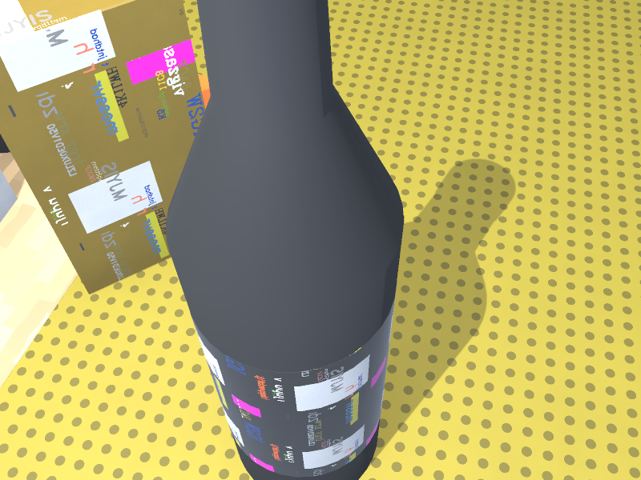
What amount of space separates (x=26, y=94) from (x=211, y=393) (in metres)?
0.183

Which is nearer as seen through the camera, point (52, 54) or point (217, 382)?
point (217, 382)

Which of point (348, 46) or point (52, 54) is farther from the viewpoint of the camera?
point (348, 46)

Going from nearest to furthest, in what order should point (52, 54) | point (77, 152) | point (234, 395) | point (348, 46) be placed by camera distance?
point (234, 395), point (52, 54), point (77, 152), point (348, 46)

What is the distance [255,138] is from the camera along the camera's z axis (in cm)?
17.4

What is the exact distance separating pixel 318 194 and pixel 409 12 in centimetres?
44.3

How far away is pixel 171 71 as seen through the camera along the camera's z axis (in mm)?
340

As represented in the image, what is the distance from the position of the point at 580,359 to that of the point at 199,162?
28.6 centimetres

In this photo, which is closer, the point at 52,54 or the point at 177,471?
the point at 52,54

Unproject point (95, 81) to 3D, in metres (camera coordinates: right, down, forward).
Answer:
(-0.103, -0.073, 0.321)

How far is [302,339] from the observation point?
21.4cm

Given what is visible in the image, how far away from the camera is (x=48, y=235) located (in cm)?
45.5

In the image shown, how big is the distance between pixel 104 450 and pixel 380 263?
23.4 cm

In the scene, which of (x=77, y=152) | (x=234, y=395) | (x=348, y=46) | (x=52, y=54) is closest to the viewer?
(x=234, y=395)

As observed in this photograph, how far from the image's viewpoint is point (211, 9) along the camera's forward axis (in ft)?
0.491

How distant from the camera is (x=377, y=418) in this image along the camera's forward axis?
322 mm

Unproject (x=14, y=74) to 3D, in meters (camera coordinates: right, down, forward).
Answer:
(-0.130, -0.071, 0.298)

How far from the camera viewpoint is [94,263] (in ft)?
1.344

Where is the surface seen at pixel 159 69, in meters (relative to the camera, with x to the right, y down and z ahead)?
(-0.077, -0.082, 0.335)

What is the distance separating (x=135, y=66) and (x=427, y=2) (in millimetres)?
340

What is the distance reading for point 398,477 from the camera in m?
0.359

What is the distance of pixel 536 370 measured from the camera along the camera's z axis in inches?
15.45

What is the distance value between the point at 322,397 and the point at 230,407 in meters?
0.050
